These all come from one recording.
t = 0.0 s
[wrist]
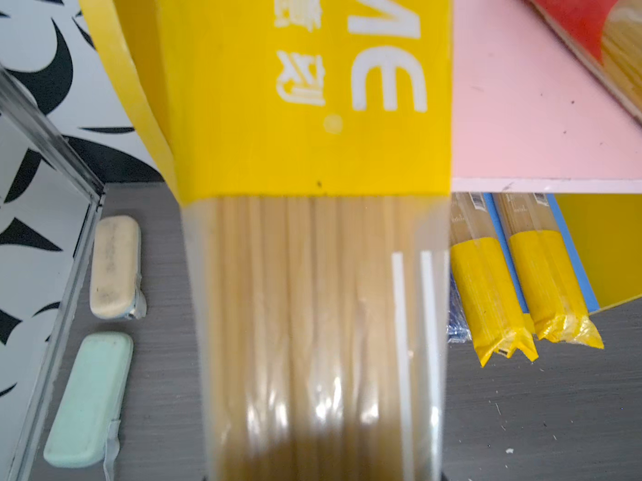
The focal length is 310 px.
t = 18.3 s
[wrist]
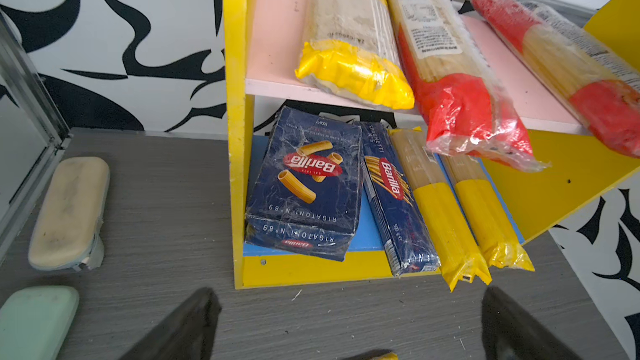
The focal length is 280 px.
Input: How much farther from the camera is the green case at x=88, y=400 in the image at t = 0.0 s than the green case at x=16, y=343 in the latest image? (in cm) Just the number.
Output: 11.1
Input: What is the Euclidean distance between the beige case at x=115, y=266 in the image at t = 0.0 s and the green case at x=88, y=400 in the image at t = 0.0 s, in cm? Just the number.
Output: 20.0
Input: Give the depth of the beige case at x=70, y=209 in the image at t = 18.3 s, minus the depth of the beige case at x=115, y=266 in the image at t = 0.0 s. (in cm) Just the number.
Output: -9.2
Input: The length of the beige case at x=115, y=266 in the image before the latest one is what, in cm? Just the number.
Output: 18.0
